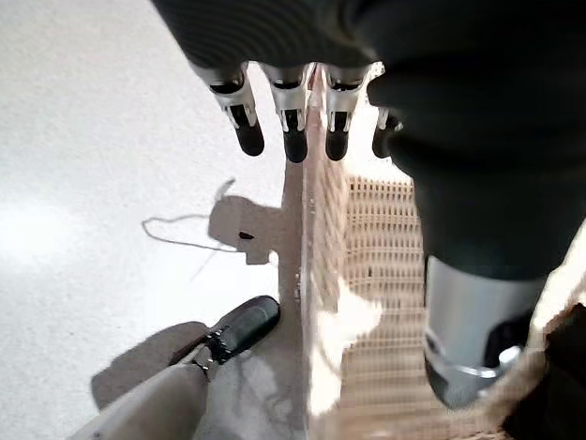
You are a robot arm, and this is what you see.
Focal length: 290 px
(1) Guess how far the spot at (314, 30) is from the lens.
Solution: 6.4 centimeters.
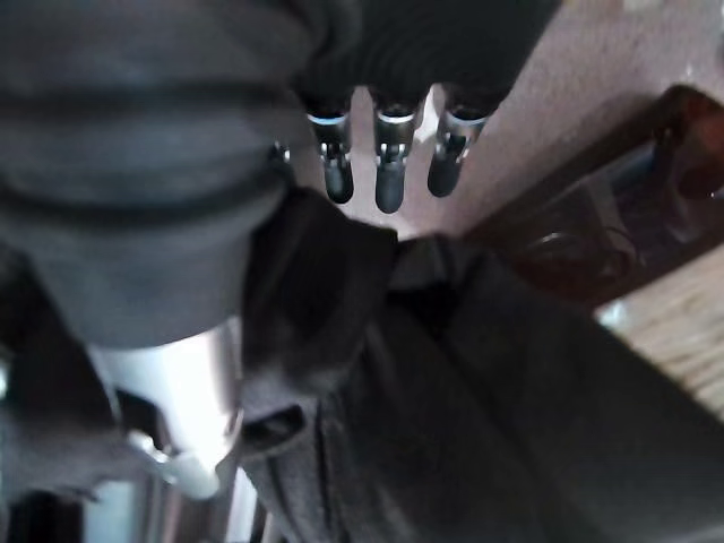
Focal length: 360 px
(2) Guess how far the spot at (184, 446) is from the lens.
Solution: 8.5 centimeters.
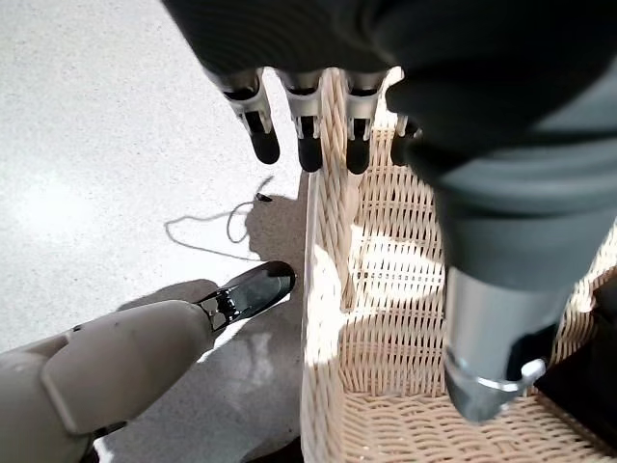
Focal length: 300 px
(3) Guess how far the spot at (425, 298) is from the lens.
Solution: 23.8 centimeters.
